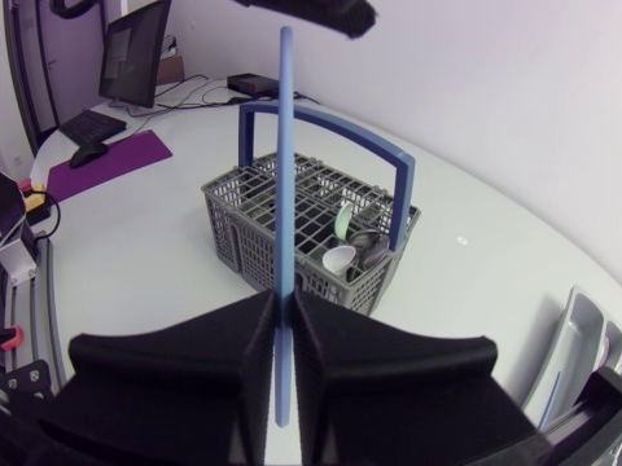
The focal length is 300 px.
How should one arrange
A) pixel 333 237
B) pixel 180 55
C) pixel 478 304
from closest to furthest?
pixel 333 237, pixel 478 304, pixel 180 55

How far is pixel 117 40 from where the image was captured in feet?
2.74

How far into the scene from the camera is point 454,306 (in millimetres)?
365

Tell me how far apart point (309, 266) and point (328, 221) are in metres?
0.06

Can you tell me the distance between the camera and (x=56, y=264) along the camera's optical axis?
357mm

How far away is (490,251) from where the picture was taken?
45.1cm

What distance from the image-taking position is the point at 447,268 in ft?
1.37

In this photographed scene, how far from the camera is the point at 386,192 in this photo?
34.1 cm

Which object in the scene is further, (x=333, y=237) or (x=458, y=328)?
(x=458, y=328)

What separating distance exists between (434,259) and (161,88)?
1.43 meters

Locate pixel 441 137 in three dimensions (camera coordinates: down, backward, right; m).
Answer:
(-0.244, -0.693, 0.346)

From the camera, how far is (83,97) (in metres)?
2.97

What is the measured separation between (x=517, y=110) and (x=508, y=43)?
15.5 cm

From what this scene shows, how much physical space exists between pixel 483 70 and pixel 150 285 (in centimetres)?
77.9

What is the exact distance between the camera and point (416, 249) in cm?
44.8

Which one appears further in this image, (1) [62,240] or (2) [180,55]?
(2) [180,55]

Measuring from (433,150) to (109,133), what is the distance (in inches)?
38.26

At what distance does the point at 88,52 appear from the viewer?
2624 millimetres

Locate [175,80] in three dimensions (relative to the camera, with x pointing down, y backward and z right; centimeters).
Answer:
(-116.9, -187.2, -102.6)

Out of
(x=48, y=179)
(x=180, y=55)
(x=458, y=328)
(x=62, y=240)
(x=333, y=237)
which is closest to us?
(x=333, y=237)

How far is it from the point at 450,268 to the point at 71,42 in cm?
474.8

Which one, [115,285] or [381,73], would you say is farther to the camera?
[381,73]

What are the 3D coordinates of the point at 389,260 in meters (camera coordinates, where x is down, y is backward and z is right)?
(0.026, -0.270, 0.074)
